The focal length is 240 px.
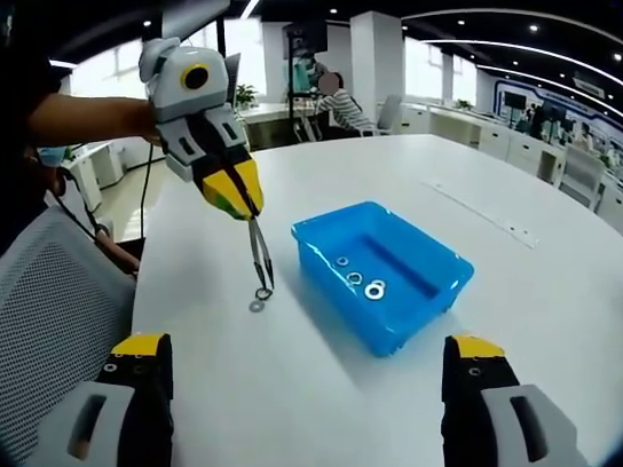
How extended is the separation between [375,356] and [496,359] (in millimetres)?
137

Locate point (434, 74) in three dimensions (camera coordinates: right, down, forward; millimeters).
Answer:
(2808, -3600, 4119)

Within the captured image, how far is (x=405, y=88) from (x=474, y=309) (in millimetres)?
5196

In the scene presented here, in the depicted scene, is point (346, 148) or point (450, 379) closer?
point (450, 379)

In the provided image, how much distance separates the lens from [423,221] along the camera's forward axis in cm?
36.9

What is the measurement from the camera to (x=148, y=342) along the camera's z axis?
0.09 metres

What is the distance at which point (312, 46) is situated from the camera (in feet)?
4.85

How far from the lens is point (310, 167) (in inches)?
23.45

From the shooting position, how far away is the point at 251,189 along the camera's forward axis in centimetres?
19.2

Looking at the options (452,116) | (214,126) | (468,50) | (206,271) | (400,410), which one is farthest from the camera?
(468,50)

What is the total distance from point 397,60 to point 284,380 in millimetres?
4916

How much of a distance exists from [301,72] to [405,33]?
12.967 ft

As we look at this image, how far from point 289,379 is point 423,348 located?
4.80 inches

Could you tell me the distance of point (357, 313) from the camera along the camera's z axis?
19.3 centimetres

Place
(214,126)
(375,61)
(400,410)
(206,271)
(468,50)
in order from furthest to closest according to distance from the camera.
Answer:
(468,50) → (375,61) → (206,271) → (214,126) → (400,410)

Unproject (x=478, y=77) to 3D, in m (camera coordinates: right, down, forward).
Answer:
(4.463, -4.160, 4.299)

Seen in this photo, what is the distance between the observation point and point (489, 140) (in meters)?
1.85

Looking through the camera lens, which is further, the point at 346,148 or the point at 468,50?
the point at 468,50

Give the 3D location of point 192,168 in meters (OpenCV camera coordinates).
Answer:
(-0.099, -0.054, 0.181)

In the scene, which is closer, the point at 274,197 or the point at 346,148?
the point at 274,197

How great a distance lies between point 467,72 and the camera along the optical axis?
14.015ft

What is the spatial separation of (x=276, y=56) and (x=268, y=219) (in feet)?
14.08

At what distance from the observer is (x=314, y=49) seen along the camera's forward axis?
1491 mm
